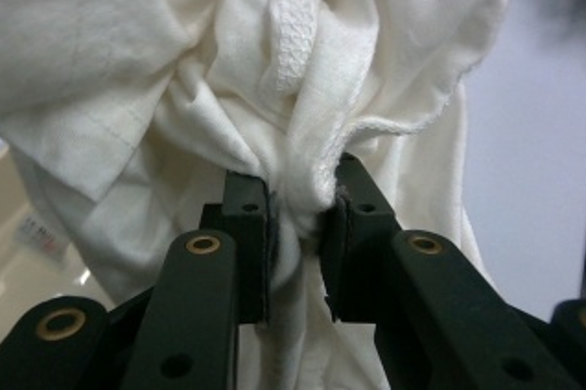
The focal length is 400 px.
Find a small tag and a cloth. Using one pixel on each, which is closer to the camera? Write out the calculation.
Small tag: at (34, 234), depth ≈ 26.6 cm
Cloth: at (170, 65), depth ≈ 10.0 cm
Compare the depths: 10.0 < 26.6
Closer: cloth
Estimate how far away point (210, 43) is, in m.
0.10
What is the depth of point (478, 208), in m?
0.32
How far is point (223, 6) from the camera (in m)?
0.10
